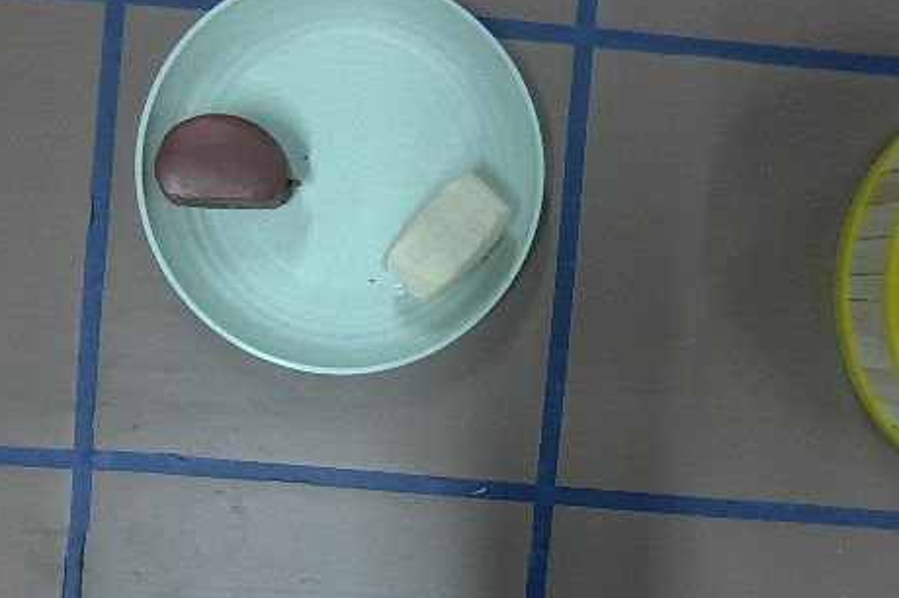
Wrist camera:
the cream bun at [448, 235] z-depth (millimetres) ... 424
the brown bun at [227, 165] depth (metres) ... 0.427
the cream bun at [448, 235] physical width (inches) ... 1.5
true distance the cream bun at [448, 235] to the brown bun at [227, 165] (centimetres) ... 10.9
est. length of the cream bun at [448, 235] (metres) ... 0.062
